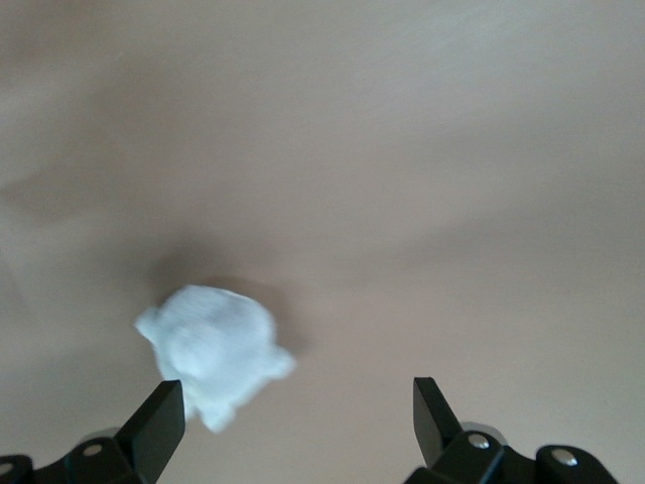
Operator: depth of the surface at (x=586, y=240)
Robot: 33 cm
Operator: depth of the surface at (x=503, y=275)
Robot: 34 cm
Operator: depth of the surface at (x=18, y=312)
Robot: 30 cm
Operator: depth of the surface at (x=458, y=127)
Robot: 30 cm
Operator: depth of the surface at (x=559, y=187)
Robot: 32 cm
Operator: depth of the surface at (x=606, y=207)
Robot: 33 cm
